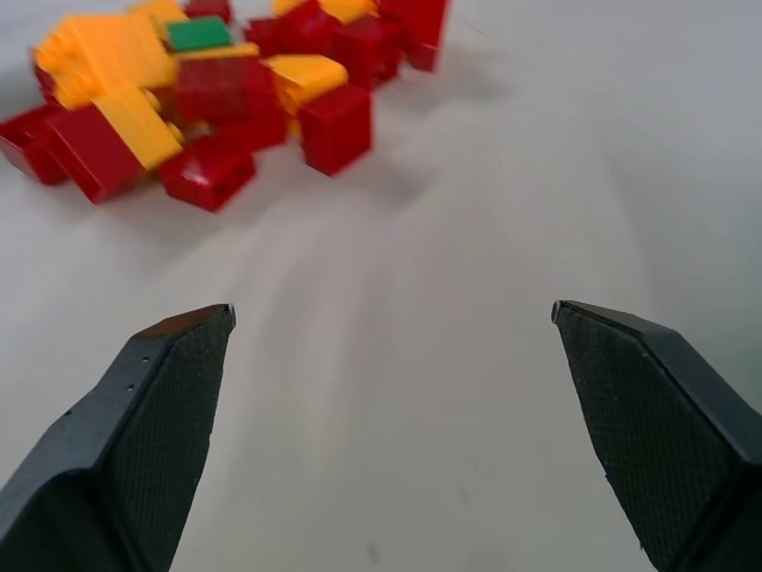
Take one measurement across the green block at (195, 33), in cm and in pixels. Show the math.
True span ≈ 3.0 cm
Edges: (168, 37), (228, 30)
Span in pixels = √((228 - 168)² + (37 - 30)²) = 60 px
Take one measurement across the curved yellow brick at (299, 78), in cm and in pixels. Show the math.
True span ≈ 3.2 cm
Edges: (277, 88), (337, 63)
Span in pixels = √((337 - 277)² + (88 - 63)²) = 65 px
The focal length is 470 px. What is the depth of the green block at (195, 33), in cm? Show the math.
Distance from the camera = focal length · true span / span in pixels = 470 · 3.0 / 60 = 23.5 cm
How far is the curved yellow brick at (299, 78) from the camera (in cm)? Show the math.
Distance from the camera = focal length · true span / span in pixels = 470 · 3.2 / 65 = 23.1 cm
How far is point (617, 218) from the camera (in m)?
0.201
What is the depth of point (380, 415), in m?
0.145
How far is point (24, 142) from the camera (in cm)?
19.6
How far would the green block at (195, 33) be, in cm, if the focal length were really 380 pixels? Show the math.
Distance from the camera = focal length · true span / span in pixels = 380 · 3.0 / 60 = 19.0 cm
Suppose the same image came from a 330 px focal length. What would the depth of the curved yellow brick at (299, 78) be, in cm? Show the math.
Distance from the camera = focal length · true span / span in pixels = 330 · 3.2 / 65 = 16.2 cm
